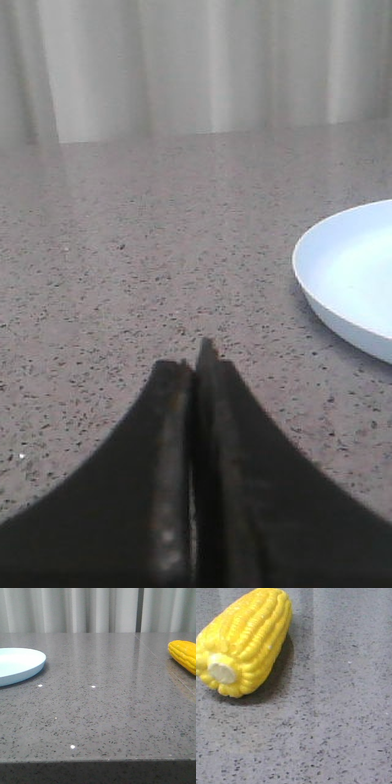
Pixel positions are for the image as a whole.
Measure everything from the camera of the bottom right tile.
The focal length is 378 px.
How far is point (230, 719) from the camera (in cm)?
24.3
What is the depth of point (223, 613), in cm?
27.5
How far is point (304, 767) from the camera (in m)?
0.207
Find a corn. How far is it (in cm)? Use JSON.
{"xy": [244, 639], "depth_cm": 24.1}
